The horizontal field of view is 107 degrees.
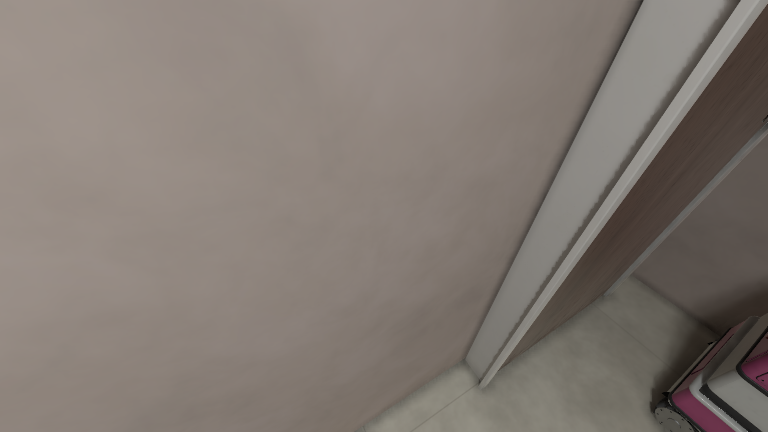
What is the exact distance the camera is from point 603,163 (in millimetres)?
505

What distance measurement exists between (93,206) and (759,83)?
3.370 feet

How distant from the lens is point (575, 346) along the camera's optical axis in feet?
4.14

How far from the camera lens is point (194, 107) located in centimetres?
21.6

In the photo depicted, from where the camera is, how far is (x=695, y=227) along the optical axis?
1254 millimetres

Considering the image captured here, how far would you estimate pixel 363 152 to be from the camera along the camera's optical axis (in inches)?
12.52

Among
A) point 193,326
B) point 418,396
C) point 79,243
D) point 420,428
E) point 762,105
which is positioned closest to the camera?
point 79,243

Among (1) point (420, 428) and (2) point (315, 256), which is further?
(1) point (420, 428)

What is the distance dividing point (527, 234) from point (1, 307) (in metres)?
0.81

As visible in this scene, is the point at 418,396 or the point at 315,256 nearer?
the point at 315,256

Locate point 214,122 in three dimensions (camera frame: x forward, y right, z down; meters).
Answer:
(0.228, -0.134, -0.074)

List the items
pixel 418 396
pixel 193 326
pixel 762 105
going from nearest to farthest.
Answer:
pixel 193 326 → pixel 762 105 → pixel 418 396

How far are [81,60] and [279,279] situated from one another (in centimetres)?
26.9

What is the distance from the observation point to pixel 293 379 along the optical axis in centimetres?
55.7

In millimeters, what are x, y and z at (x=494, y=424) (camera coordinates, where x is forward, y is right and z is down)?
(1051, 402, 758)

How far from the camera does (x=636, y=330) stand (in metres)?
1.32

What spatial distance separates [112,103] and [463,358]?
4.349 feet

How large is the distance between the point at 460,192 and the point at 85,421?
573 mm

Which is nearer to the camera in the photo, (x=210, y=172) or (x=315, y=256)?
(x=210, y=172)

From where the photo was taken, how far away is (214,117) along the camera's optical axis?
226 millimetres

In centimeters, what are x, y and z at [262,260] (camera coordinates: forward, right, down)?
(33.8, -14.2, 5.2)

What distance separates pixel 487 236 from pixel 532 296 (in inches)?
11.10

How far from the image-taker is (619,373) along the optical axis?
1.18 metres
